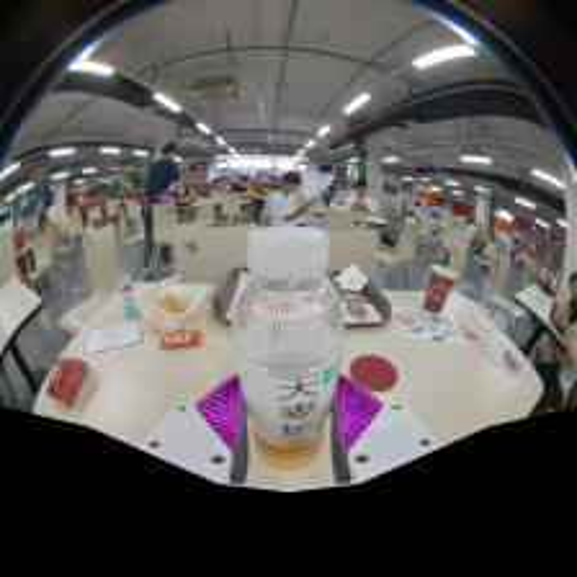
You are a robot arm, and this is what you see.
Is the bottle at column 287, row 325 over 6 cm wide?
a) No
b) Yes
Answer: a
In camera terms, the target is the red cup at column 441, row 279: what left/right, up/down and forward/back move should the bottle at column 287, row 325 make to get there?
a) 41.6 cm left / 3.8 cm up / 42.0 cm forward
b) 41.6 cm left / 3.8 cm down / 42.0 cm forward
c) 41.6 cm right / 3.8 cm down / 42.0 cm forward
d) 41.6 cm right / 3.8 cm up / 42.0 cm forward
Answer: d
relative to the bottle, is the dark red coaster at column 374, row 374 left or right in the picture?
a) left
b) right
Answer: b
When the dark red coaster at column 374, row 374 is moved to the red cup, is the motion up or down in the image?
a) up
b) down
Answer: a
